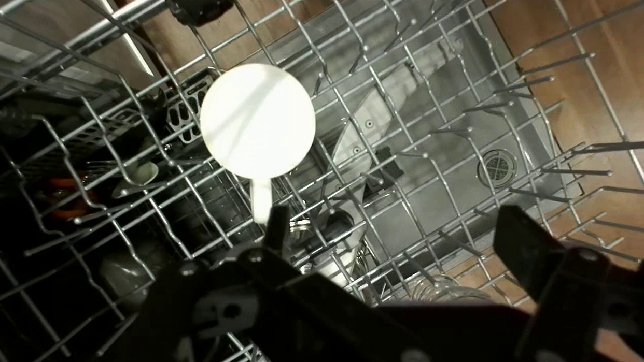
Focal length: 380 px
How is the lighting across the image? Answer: It is uneven, with a very bright white item near the top and deep shadows at the lower left.
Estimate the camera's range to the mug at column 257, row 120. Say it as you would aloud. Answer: Two hundred fifty-one millimetres.
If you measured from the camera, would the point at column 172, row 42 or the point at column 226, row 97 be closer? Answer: The point at column 226, row 97.
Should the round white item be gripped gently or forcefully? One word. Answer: Gently
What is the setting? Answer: An open dishwasher with wire racks
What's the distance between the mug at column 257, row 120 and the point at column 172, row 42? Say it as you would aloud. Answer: Eight hundred five millimetres.
